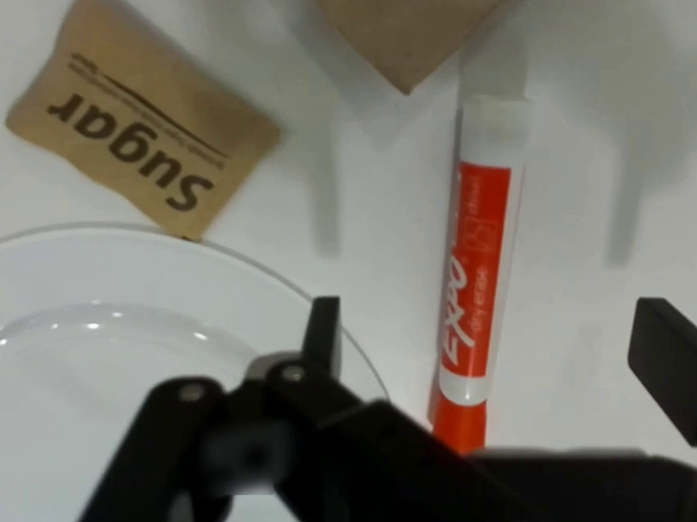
Prompt: Depth check: which is nearer the camera, the surface at x=530, y=391 or the surface at x=378, y=433?
Response: the surface at x=378, y=433

Prompt: what is distance of the surface at x=429, y=225 to the camera
(in millimeters)
Response: 172 mm

Prompt: At what distance from the camera does the surface at x=679, y=16 appear? (in millimeters)
Response: 149 mm

Prompt: Tell me if the surface at x=455, y=470 is farther away than the surface at x=289, y=204.
Response: no

Prompt: What's the distance to the surface at x=624, y=5 from the camera position? (in millimeters)
Response: 149 mm

Prompt: Could you work out the distance between the surface at x=289, y=204 and the surface at x=455, y=470? (in millimeters)
Response: 106 mm

Prompt: How far is the surface at x=624, y=5 located from the surface at x=530, y=391? (in millimeters)
Response: 120 mm

